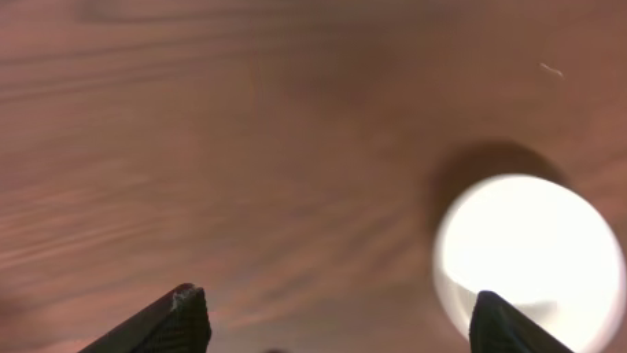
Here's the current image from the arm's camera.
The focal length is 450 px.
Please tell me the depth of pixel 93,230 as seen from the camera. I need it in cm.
That's 32.0 cm.
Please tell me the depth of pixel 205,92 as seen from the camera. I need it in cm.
That's 34.2 cm.
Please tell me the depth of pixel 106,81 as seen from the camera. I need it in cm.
That's 33.9 cm.
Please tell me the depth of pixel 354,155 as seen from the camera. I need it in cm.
That's 33.9 cm.
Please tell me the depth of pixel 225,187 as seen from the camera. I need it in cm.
That's 33.0 cm.
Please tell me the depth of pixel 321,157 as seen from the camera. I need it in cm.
That's 33.7 cm.
